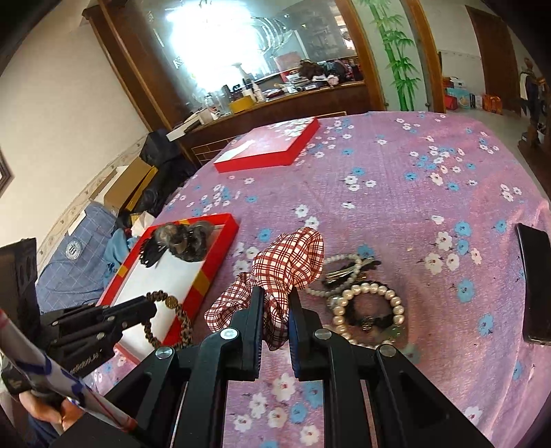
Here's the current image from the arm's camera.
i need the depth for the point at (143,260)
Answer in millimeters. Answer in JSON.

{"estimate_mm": 345}

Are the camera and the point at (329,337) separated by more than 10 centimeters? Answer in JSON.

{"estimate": false}

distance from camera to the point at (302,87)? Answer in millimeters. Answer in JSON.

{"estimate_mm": 652}

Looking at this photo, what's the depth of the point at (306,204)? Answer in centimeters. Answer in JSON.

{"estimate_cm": 33}

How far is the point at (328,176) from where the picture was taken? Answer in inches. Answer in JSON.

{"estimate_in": 14}

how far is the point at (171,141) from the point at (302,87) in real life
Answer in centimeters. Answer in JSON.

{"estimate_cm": 101}

